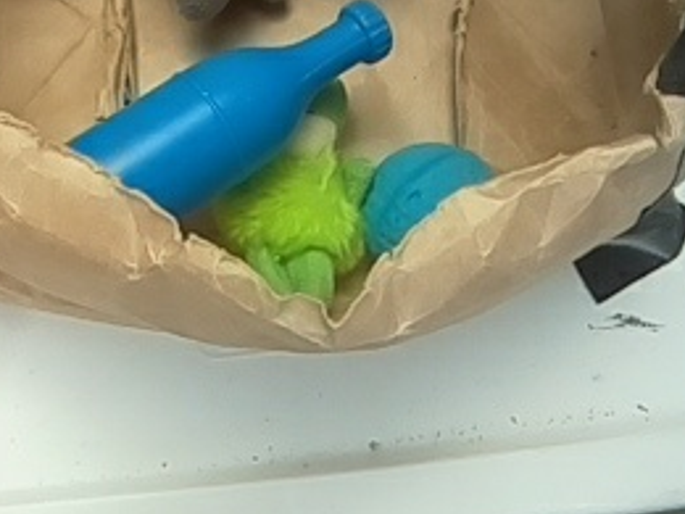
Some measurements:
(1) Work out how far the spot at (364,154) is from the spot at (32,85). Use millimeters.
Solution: 111mm
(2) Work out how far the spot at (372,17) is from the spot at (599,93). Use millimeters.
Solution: 99mm
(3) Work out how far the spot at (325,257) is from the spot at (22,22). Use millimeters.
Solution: 129mm
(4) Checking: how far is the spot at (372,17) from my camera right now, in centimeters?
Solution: 24.6cm
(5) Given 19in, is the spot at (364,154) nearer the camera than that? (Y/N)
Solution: Y
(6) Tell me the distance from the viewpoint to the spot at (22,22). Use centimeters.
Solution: 28.1cm
